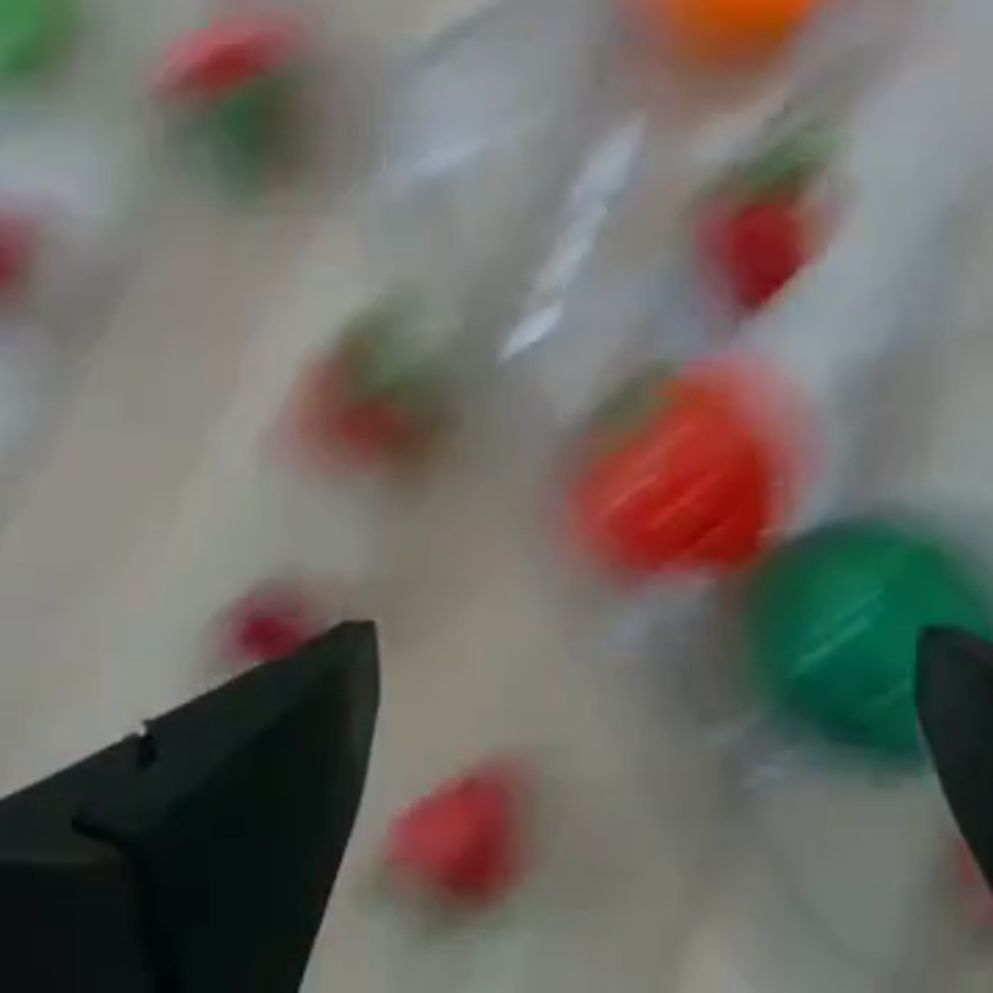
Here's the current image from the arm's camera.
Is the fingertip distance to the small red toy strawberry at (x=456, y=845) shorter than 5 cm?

Nope

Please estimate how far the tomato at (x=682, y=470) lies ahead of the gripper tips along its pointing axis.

Still 0.087 m.

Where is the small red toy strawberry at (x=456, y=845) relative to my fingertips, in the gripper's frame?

Shift 0.037 m left, 0.090 m down and 0.071 m forward.

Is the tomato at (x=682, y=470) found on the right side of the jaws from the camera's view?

Yep

